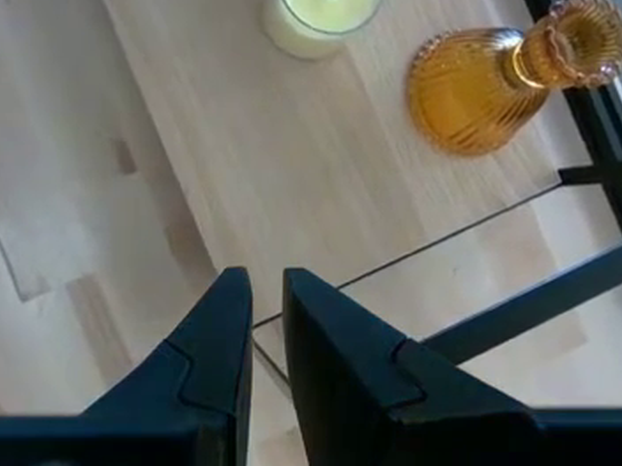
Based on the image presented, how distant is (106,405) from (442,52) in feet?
0.94

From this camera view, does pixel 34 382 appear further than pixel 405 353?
Yes

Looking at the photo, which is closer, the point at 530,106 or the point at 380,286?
the point at 530,106

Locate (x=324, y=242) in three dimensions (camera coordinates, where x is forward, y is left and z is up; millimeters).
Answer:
(300, -6, -5)

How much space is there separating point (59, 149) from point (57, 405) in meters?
0.14

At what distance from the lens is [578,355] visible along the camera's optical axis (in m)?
0.39

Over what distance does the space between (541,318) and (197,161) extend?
6.77 inches

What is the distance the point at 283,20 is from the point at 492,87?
0.344 ft

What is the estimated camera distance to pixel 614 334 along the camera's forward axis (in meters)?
0.40

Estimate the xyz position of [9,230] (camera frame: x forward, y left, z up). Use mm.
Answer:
(297, 166, 1)

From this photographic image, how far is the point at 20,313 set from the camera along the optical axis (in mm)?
299

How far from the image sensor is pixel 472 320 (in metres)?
0.17

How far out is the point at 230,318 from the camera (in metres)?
0.08

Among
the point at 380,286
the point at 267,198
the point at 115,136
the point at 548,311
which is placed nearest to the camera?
the point at 548,311

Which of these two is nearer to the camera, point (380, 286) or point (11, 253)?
point (11, 253)

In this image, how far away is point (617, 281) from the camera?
0.610ft

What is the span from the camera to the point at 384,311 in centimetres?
35.7

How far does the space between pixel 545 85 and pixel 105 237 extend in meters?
0.23

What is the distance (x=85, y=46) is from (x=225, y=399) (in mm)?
302

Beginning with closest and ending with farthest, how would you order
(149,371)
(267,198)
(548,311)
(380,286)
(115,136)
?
(149,371)
(548,311)
(267,198)
(115,136)
(380,286)

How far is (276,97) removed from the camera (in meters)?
0.29

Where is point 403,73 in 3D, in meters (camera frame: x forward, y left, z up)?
(0.315, -0.049, 0.086)

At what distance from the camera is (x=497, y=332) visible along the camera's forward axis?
17.4 cm
